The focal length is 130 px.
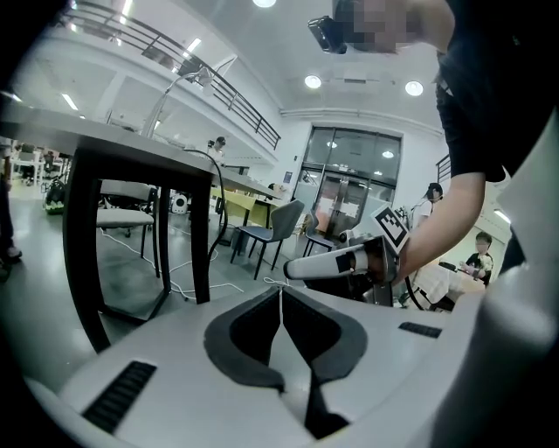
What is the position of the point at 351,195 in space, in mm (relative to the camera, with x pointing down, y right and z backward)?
(-954, 2403, -4072)

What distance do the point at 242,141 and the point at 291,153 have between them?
2.048 m

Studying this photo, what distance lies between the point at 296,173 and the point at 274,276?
4.165 m

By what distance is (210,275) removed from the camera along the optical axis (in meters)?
1.011

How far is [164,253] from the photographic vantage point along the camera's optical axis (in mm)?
570

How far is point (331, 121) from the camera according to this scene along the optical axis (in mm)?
3960

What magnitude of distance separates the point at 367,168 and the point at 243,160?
16.412ft

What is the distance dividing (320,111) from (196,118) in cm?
409.2

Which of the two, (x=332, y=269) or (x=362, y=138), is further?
(x=362, y=138)

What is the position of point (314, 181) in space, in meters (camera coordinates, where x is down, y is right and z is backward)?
(-1.552, 1.245, -4.628)

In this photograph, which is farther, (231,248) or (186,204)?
(186,204)

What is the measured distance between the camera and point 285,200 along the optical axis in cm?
481.6

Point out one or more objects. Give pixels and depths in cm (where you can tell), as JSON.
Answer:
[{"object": "black table", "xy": [130, 144]}, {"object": "grey chair", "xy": [275, 227], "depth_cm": 105.0}]

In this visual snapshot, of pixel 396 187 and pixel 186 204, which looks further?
pixel 396 187

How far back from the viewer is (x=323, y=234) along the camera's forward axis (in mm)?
4496

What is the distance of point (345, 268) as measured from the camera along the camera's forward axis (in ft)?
0.471

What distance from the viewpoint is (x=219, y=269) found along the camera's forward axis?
1141 mm

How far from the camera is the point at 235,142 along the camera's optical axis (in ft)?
11.599
